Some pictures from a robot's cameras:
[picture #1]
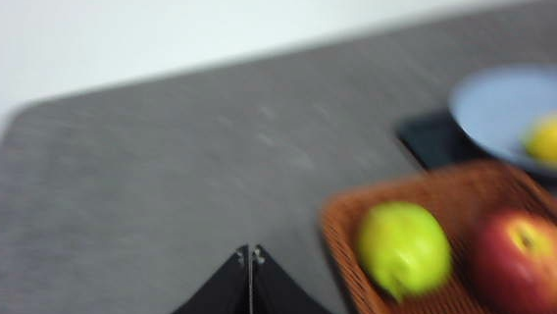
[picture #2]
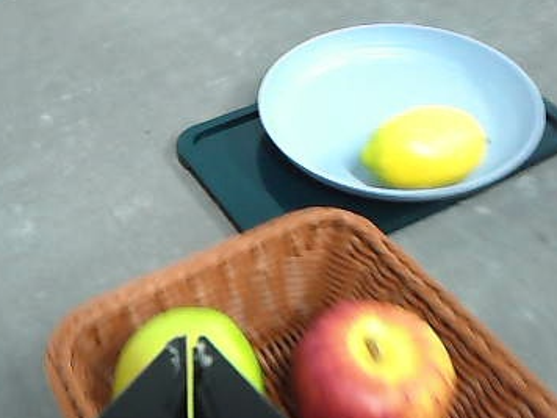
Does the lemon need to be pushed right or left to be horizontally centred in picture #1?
left
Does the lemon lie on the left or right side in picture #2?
right
